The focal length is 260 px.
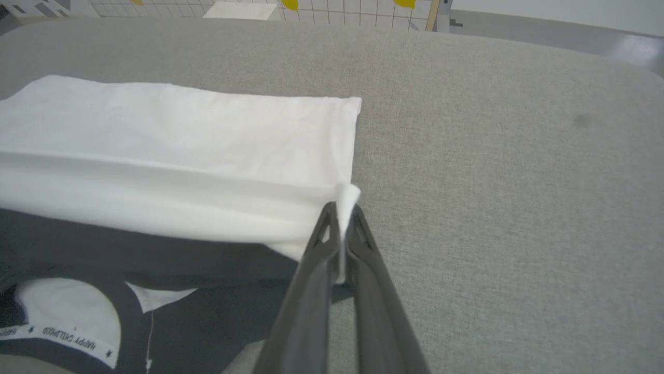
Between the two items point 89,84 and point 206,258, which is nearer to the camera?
point 206,258

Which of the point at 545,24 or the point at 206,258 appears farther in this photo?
the point at 545,24

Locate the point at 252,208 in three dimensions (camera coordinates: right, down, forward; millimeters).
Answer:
(-49, 14, 160)

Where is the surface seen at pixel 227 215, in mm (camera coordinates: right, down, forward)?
(-65, 19, 161)

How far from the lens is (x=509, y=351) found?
14.5 cm

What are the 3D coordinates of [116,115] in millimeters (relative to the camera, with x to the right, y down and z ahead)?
(-199, -65, 230)

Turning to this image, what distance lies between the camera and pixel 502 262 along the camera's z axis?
0.168m

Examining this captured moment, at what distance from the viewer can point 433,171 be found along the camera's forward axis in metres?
0.202

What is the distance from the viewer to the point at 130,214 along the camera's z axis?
0.165 m

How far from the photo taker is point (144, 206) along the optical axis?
0.545ft

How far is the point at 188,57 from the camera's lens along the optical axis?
0.296m

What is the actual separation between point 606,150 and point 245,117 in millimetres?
310

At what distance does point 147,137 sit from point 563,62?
1.423 ft

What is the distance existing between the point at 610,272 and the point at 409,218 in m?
0.135

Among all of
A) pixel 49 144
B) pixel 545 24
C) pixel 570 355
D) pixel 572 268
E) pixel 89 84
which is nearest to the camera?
pixel 570 355

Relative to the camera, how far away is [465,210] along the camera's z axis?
18.6 cm

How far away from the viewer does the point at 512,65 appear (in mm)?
272

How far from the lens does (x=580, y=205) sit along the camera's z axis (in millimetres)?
184

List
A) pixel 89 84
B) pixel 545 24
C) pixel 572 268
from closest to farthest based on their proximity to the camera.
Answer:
pixel 572 268 → pixel 89 84 → pixel 545 24

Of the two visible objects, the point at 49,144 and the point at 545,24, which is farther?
the point at 545,24

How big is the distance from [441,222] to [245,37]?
0.309 meters

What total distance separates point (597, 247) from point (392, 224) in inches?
5.54

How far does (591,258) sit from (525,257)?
0.045 meters
